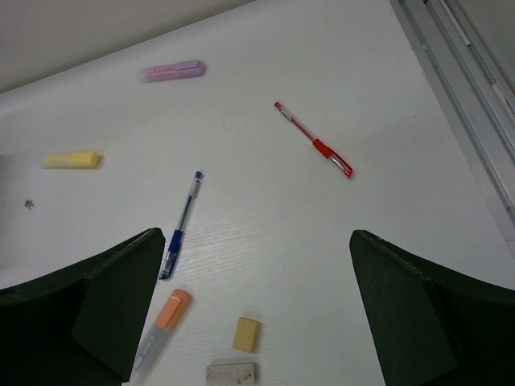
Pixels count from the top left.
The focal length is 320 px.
Scanning the picture right to left like Arabic text, which would you reach first, the metal rail at 459,88 or the red pen at 314,139?

The metal rail.

If the red pen at 314,139 were exchanged with the metal rail at 459,88, would the red pen at 314,139 have to travel rightward in the camera's view?

Yes.

